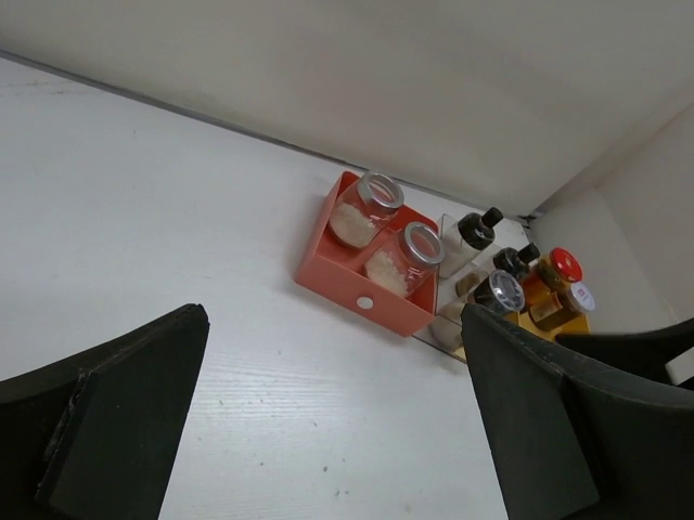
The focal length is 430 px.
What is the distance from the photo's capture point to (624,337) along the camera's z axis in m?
0.371

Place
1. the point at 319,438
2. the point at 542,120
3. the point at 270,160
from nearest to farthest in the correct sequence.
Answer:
1. the point at 319,438
2. the point at 270,160
3. the point at 542,120

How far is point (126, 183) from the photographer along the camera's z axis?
50.6 centimetres

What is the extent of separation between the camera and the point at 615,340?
14.57 inches

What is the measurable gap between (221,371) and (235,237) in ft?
0.584

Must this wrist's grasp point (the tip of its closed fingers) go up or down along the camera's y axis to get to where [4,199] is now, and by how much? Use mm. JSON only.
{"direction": "up", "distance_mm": 84}

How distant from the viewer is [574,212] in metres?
0.969

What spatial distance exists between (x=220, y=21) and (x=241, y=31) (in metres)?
0.028

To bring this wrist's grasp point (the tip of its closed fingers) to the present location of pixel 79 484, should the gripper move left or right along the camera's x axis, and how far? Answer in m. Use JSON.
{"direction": "left", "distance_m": 0.044}

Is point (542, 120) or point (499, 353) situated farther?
point (542, 120)

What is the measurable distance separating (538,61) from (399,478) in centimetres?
64.1

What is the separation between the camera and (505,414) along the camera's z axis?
11.2 cm

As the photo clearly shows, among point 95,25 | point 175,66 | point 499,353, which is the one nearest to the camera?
point 499,353

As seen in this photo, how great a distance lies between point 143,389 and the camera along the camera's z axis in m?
0.102

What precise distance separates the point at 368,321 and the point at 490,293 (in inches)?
6.53

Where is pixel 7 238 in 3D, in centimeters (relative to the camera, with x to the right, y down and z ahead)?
(-33.3, -2.7, 40.7)

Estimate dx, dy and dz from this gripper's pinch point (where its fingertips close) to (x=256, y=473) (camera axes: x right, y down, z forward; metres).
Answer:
(-0.084, 0.185, 0.258)

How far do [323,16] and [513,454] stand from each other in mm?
591

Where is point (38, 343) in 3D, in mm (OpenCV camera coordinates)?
(-278, 69, 374)

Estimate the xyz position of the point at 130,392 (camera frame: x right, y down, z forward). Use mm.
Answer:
(-50, 29, 96)

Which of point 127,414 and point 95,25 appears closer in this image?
point 127,414

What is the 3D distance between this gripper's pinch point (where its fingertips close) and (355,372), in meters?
0.395

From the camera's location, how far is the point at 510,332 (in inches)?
4.44

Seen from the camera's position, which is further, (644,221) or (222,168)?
(644,221)

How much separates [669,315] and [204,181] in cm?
82.8

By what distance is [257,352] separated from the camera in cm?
47.5

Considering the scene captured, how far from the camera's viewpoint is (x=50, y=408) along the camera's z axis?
7.0cm
